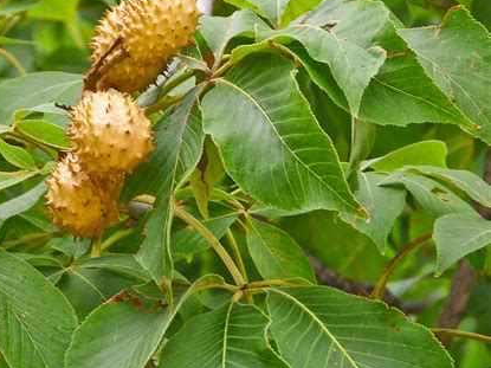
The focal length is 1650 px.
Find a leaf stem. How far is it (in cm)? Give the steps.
Pixel: (213, 245)
Opposite edges: (176, 206), (245, 284)
Size in the image = sqrt((245 - 176)^2 + (284 - 206)^2) = 104 px
Actual size ≈ 4.1 cm
Depth = focal length * actual size / size in the image = 1650 * 4.1 / 104 = 65.0 cm
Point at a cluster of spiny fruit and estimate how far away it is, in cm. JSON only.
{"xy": [114, 105], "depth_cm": 63.2}
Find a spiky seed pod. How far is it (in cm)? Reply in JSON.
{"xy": [146, 33], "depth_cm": 64.5}
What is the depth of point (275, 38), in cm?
61.3
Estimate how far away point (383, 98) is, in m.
0.610
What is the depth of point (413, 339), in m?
0.604
